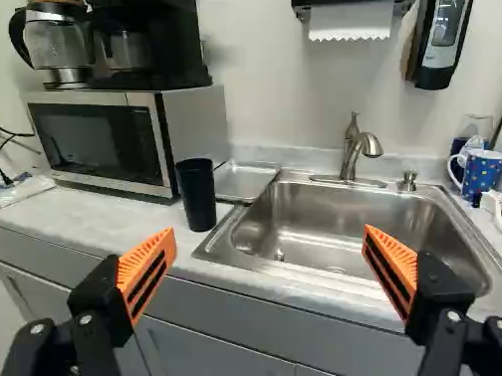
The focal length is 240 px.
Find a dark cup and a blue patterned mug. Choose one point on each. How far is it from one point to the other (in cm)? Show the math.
Dark cup: at (194, 173), depth ≈ 52.1 cm
Blue patterned mug: at (484, 164), depth ≈ 64.2 cm
Gap in the image plane ≈ 75.7 cm
Depth gap = 64.2 − 52.1 = 12.1 cm
Total distance = √(gap in the image plane² + depth gap²) = √(75.7² + 12.1²) = 76.7 cm
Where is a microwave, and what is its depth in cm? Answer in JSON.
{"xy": [113, 139], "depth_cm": 66.4}
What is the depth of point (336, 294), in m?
0.413
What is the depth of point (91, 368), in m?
0.085
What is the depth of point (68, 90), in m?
0.687
